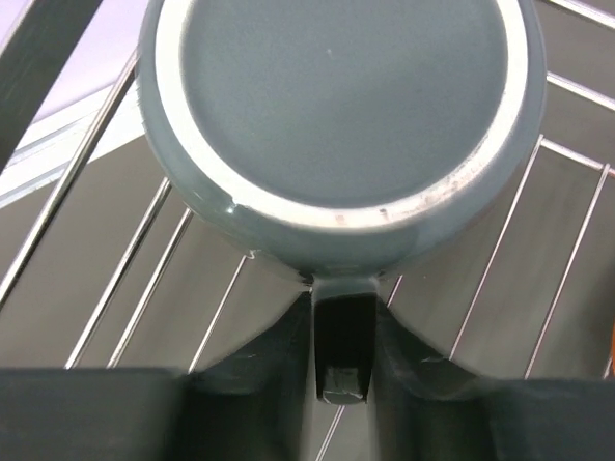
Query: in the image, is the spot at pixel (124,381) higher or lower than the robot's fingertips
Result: lower
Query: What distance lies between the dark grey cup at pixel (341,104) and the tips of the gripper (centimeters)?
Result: 8.5
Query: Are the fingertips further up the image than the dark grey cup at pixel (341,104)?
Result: no
